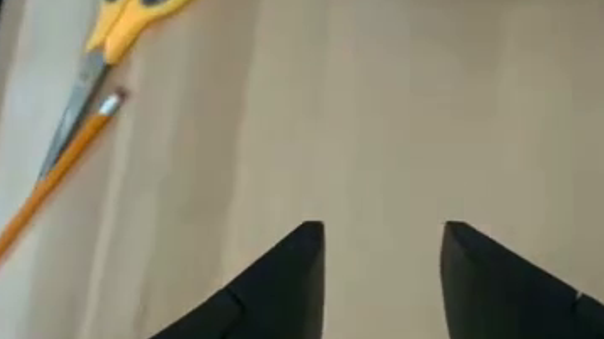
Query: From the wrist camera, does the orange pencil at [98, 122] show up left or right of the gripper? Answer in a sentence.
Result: With respect to the fingers, the orange pencil at [98, 122] is located on the left.
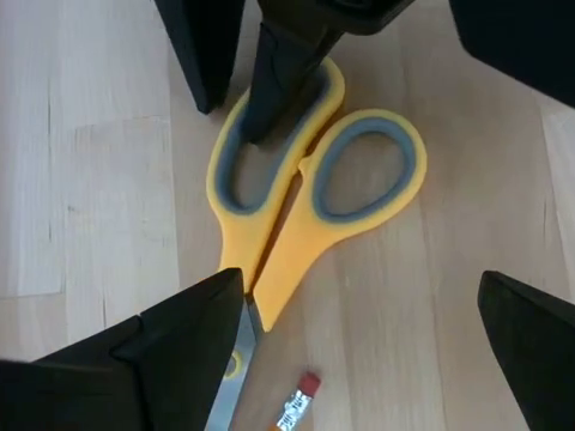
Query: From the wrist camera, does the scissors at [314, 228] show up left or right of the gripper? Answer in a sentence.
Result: With respect to the fingers, the scissors at [314, 228] is located on the left.
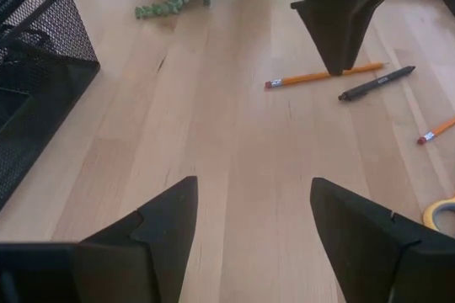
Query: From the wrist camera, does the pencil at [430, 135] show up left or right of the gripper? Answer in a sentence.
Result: With respect to the fingers, the pencil at [430, 135] is located on the right.
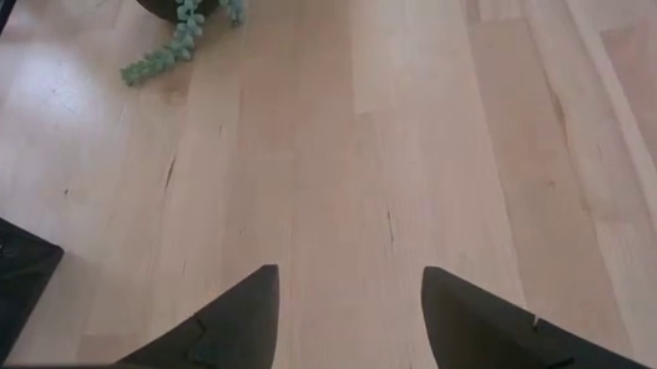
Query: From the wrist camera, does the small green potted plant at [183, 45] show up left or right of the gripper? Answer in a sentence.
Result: With respect to the fingers, the small green potted plant at [183, 45] is located on the left.
